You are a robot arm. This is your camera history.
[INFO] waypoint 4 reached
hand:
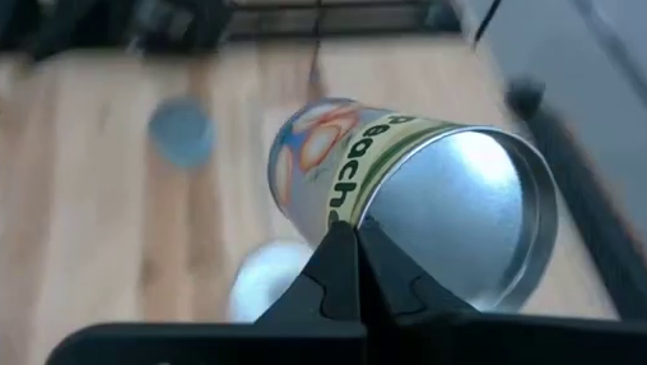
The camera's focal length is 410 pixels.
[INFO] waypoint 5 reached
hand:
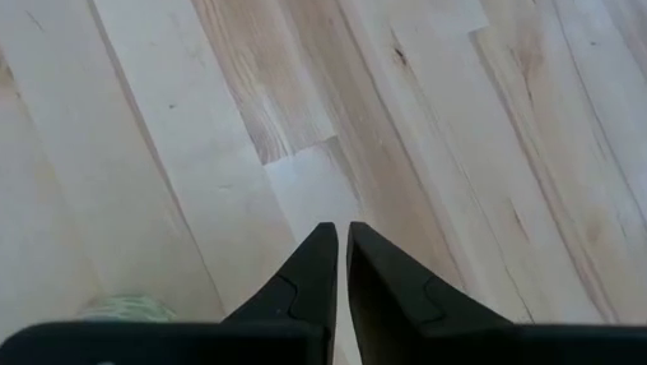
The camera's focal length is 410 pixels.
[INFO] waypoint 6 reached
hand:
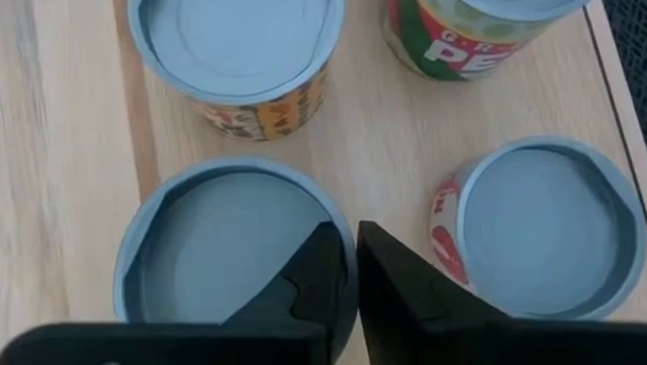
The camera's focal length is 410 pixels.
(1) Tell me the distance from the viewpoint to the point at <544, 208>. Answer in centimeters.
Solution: Its depth is about 15.5 centimeters.
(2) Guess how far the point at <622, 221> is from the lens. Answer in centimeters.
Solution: That's 15.4 centimeters.
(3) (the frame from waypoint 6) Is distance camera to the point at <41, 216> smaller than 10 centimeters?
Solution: no
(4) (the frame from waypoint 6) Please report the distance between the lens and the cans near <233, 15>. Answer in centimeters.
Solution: 12.7 centimeters or so.
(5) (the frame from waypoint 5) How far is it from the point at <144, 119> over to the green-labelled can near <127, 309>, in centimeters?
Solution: Looks like 8.5 centimeters.
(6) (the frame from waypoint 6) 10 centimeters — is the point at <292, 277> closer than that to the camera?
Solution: yes
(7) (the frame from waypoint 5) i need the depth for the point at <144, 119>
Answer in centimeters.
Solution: Somewhere near 18.8 centimeters.
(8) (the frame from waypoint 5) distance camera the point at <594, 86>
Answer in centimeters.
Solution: The depth is 29.2 centimeters.
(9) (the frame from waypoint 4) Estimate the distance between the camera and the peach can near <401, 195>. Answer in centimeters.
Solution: Maybe 13.7 centimeters.
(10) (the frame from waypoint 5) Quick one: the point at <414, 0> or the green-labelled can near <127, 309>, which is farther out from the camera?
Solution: My answer is the point at <414, 0>.
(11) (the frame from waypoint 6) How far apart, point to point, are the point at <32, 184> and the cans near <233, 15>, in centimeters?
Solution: Around 15.8 centimeters, point to point.
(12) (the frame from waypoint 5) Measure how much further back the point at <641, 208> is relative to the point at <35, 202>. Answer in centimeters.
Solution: 12.1 centimeters.
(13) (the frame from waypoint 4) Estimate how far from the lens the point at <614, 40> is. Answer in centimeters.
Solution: About 195.0 centimeters.
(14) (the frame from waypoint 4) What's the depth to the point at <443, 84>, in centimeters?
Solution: Roughly 49.9 centimeters from the viewpoint.
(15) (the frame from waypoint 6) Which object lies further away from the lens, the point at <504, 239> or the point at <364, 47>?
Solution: The point at <364, 47>, it's more distant.
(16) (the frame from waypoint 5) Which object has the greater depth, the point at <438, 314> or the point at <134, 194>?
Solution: Probably the point at <134, 194>.
